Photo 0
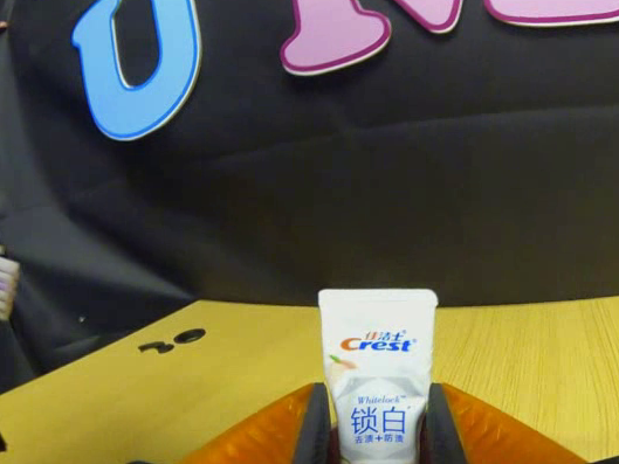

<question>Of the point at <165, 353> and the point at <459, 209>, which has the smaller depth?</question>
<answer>Pretty sure it's the point at <459, 209>.</answer>
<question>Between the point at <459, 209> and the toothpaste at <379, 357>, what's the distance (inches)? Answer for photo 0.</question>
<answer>I get 10.9 inches.</answer>
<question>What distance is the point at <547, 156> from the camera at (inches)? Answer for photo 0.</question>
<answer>It's about 11.5 inches away.</answer>
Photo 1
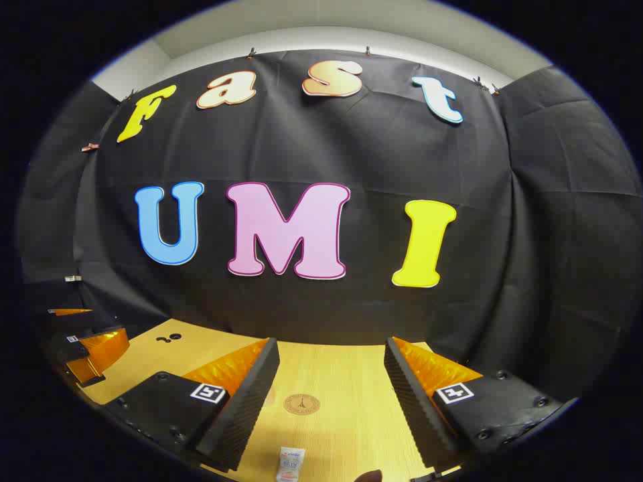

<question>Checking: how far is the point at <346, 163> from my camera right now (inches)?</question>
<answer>It's about 22.9 inches away.</answer>
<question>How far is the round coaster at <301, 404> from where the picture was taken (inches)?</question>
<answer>15.3 inches or so.</answer>
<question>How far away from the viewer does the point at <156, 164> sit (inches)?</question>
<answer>About 21.9 inches.</answer>
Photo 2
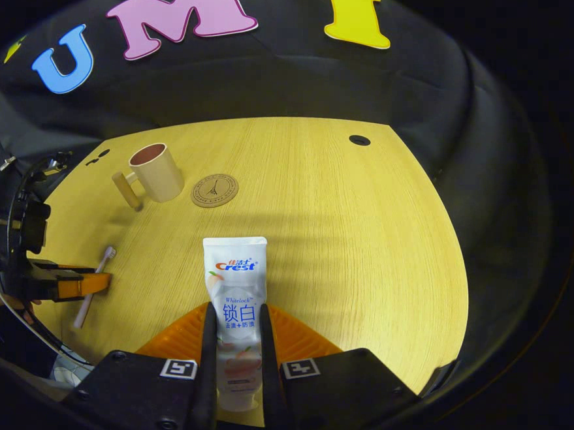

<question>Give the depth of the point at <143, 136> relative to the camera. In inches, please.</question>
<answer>I'd estimate 22.0 inches.</answer>
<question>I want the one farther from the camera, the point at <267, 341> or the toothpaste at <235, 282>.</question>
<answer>The more distant is the toothpaste at <235, 282>.</answer>
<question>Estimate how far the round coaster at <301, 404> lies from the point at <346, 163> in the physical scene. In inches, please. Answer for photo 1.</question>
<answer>approx 29.7 inches</answer>
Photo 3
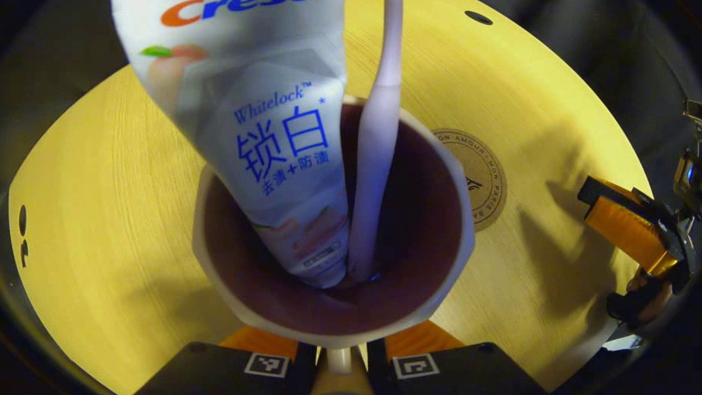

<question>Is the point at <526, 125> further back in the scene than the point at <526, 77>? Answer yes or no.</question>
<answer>no</answer>
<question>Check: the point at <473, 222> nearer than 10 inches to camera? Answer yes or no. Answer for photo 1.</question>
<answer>no</answer>
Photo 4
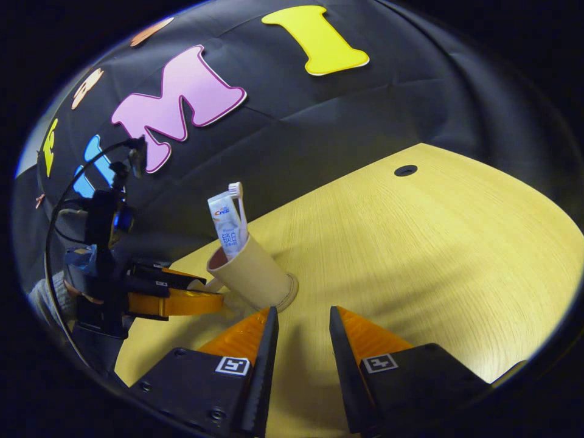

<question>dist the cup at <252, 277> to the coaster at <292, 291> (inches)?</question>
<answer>2.7 inches or so.</answer>
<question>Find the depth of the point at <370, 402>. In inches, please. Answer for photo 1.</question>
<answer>The depth is 15.5 inches.</answer>
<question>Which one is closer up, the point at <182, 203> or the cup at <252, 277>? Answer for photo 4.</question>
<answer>The cup at <252, 277> is nearer the lens.</answer>
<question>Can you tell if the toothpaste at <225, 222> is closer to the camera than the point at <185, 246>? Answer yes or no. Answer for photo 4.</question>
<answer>yes</answer>
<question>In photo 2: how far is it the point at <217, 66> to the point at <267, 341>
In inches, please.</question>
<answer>My estimate is 24.1 inches.</answer>
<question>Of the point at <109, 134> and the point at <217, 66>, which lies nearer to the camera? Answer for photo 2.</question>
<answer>Going with the point at <217, 66>.</answer>
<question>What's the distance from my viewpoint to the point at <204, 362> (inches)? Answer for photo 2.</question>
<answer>That's 2.7 inches.</answer>
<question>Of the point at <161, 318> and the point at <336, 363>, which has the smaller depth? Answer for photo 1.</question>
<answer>the point at <336, 363></answer>
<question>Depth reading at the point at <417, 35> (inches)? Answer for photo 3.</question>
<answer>It's 8.8 inches away.</answer>
